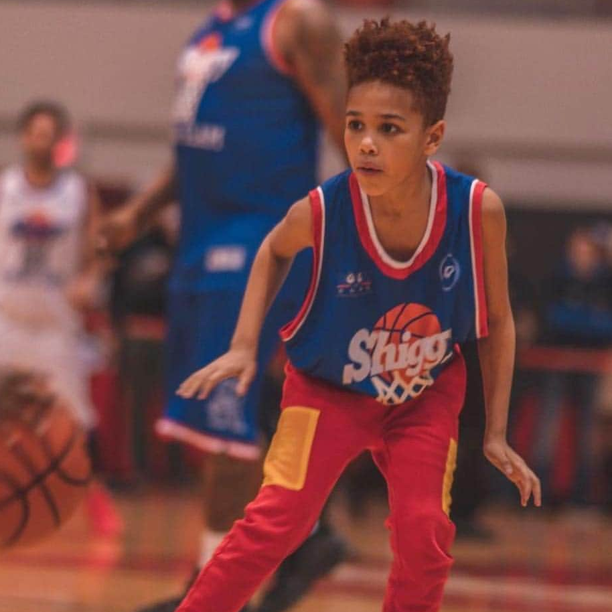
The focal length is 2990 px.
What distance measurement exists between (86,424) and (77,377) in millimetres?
269

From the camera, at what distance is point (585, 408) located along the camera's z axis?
63.1 feet

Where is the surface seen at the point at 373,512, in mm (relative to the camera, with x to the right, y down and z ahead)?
(415, 1260, 18223)

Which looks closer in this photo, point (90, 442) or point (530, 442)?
point (90, 442)

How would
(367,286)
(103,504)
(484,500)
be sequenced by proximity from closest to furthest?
(367,286), (103,504), (484,500)

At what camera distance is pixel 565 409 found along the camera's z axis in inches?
777

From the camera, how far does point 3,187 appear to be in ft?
45.3

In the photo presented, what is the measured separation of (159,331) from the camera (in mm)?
19520

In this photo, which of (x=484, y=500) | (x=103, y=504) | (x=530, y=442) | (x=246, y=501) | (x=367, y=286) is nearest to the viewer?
(x=367, y=286)

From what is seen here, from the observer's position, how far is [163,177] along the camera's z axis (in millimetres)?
9531

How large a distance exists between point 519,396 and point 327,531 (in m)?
9.92

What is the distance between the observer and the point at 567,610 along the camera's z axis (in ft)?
34.3

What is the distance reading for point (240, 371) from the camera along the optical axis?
20.0ft

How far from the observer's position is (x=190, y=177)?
9109 mm

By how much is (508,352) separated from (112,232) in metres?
2.82

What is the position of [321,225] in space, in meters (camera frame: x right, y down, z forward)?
(0.03, -0.17, 6.39)

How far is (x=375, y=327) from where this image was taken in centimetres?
637

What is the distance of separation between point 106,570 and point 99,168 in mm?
11609

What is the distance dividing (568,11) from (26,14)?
171 inches

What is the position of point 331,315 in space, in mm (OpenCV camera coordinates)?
(55, 21, 6391)

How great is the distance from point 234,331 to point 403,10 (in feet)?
46.1

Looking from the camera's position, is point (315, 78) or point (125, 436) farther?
point (125, 436)

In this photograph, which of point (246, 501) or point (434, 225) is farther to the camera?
point (246, 501)
